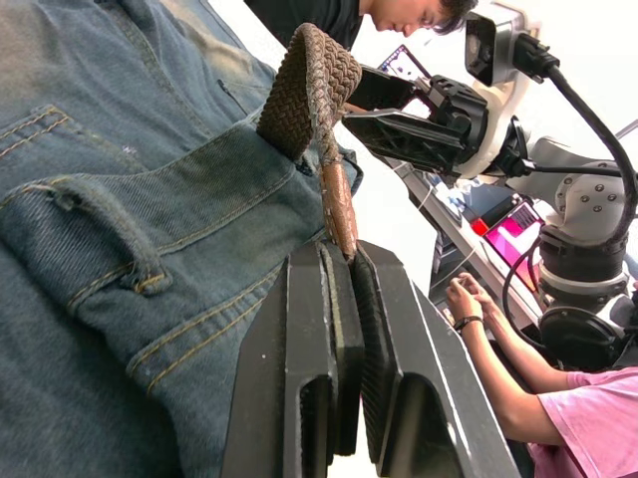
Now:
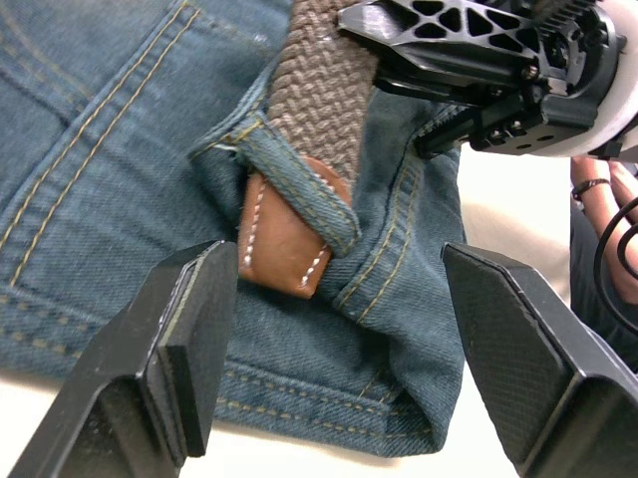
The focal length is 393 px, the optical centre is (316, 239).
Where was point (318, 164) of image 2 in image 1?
moved
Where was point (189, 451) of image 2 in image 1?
on the gripper
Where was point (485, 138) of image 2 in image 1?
moved
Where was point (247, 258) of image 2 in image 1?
moved
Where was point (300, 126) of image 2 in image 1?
moved
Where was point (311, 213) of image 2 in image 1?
moved
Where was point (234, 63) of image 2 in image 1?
[91, 167]
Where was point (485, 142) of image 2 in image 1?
moved
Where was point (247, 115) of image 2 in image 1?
moved
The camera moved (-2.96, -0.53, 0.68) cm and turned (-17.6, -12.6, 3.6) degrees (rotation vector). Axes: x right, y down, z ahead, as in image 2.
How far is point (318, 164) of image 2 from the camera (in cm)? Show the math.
Same point in image 1: it moved, so can't triangulate
Depth ≈ 11.9 cm
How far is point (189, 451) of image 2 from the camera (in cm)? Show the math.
Same point in image 1: it moves with the camera, so can't triangulate
Depth ≈ 6.6 cm
